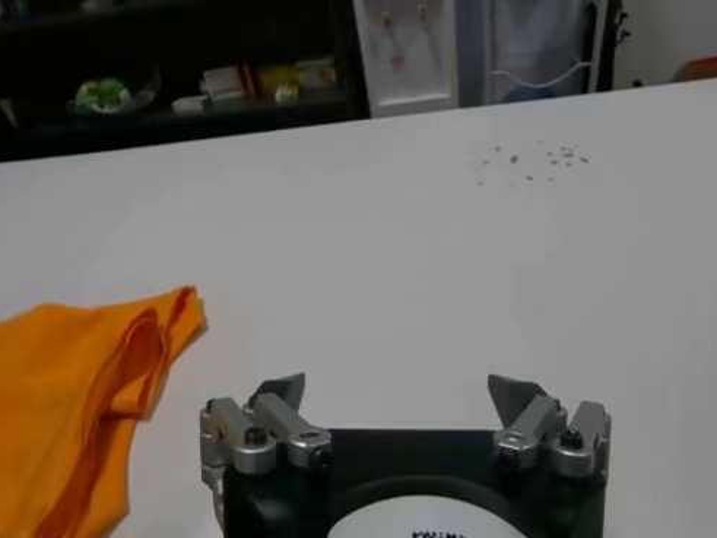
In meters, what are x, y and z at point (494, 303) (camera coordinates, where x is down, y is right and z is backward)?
(0.025, 0.100, -0.352)

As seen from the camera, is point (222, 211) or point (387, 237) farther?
point (222, 211)

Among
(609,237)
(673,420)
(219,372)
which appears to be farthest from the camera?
(609,237)

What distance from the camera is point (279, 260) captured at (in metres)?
0.441

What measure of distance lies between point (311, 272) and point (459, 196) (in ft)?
0.541

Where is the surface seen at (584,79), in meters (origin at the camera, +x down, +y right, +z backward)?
(-0.609, 0.729, -1.532)

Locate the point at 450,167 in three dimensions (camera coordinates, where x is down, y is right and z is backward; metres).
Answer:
(-0.109, 0.099, -0.517)

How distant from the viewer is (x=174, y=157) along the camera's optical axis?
67.4 cm

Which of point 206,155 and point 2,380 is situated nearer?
point 2,380

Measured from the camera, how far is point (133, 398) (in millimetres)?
329

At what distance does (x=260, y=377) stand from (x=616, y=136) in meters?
0.441

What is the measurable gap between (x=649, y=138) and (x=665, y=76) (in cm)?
157.8

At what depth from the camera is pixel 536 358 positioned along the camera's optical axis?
1.012ft

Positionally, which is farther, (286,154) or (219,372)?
(286,154)

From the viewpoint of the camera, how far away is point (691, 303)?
0.319m

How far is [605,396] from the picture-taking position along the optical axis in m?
0.279

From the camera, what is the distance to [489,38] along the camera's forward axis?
171.3 centimetres

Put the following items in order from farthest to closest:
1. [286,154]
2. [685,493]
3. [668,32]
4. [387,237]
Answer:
[668,32] → [286,154] → [387,237] → [685,493]

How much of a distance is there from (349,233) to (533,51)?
1.628 m

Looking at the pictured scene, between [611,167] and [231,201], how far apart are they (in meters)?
0.398

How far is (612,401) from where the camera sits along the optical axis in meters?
0.275

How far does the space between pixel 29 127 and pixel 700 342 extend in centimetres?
236.7

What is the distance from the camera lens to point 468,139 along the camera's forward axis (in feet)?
1.838
